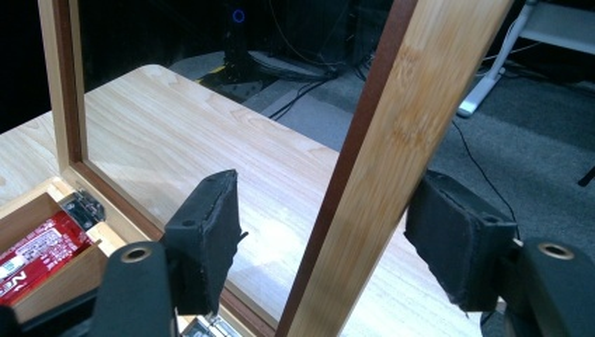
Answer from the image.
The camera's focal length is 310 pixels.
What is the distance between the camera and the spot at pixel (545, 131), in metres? 1.321 meters
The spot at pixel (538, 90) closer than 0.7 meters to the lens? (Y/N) N
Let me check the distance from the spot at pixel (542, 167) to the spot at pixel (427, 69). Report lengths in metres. 1.448 meters
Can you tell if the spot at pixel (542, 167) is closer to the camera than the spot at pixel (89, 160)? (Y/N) N
